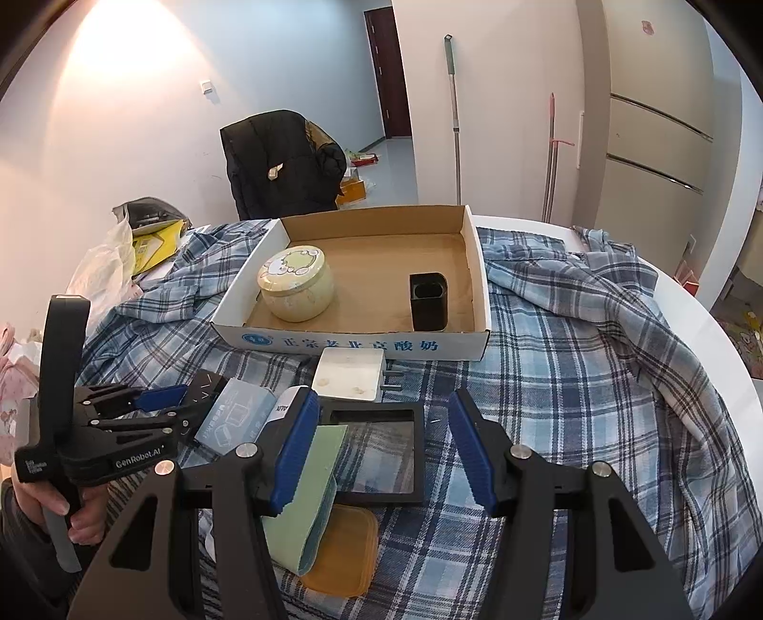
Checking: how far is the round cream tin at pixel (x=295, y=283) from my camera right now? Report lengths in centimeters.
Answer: 24.6 cm
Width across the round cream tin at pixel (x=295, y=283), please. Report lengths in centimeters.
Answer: 6.7 cm
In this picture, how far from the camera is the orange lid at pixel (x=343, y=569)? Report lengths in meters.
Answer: 0.126 m
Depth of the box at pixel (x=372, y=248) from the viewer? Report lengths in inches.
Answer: 13.4 in
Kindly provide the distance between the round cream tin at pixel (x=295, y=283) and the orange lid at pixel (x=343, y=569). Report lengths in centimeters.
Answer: 22.2 cm
